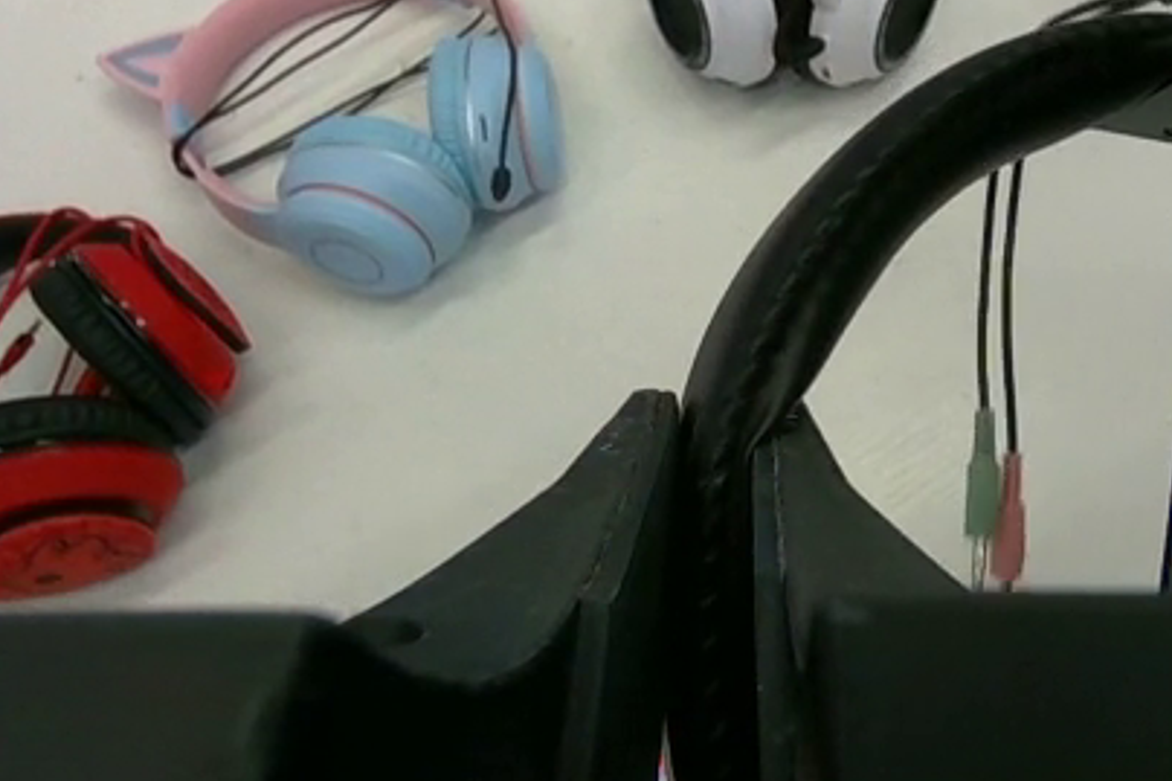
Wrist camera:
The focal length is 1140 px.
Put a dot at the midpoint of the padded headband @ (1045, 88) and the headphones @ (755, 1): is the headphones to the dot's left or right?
Left

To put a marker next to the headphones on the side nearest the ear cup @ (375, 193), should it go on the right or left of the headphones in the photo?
Left

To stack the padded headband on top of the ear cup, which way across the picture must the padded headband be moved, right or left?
Left

